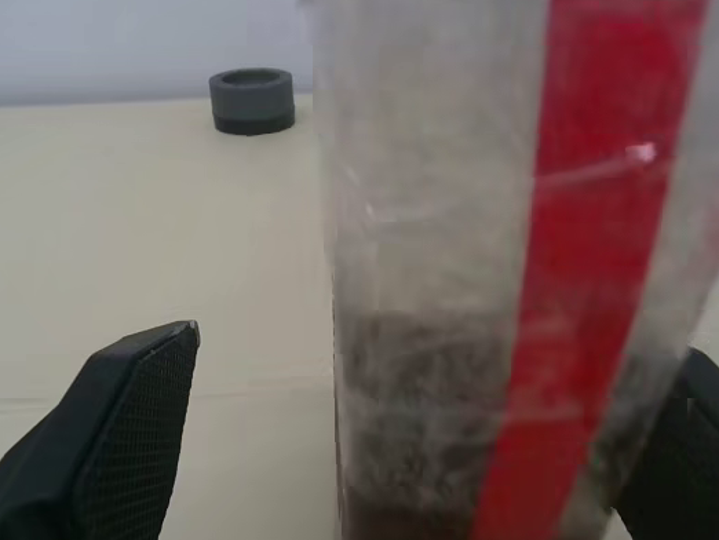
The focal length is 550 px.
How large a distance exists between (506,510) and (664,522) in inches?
0.91

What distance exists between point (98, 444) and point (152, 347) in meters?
0.021

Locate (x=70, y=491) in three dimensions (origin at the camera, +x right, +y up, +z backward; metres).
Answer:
(-0.030, -0.023, -0.055)

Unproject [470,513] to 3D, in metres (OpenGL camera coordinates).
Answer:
(0.013, -0.030, -0.065)

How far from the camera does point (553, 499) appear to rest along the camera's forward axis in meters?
0.069

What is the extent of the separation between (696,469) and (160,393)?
7.2 cm

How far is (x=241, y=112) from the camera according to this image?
40.1 centimetres

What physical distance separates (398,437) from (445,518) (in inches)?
0.50

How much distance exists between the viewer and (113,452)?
0.062 metres

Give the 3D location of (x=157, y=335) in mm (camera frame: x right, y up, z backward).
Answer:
(-32, -10, -84)

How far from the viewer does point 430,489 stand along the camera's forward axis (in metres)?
0.065

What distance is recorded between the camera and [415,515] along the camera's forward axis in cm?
6.8

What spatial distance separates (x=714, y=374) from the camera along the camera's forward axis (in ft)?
0.240

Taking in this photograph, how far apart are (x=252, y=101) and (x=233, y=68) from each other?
0.106 meters

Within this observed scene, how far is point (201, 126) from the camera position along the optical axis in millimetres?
430

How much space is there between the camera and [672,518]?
7.0 cm

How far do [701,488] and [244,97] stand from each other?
1.262 ft

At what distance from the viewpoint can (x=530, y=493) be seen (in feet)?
0.219
